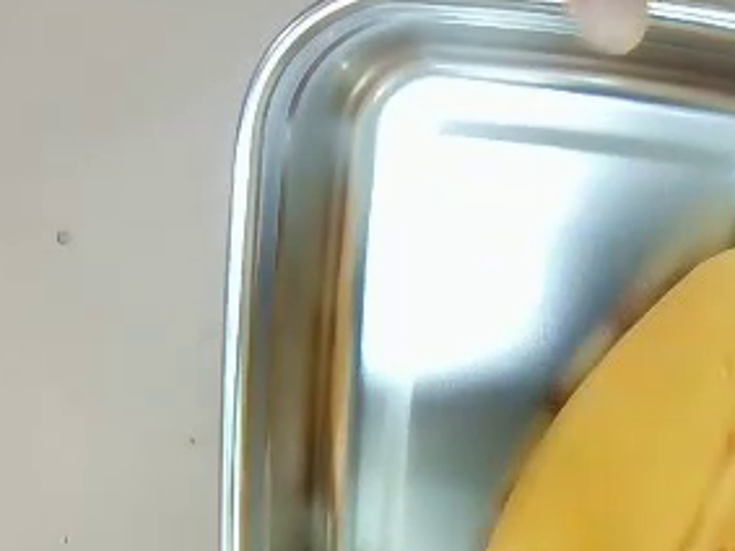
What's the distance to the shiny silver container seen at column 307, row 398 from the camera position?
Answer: About 21.2 centimeters
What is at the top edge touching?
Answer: What looks like a fingertip is at the rim of the metal tray.
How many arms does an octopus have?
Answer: Eight arms
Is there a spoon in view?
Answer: No, there is no spoon in view.
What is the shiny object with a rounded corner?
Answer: A metal tray
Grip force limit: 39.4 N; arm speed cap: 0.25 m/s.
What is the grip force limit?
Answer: The grip force limit is 39.4 N.
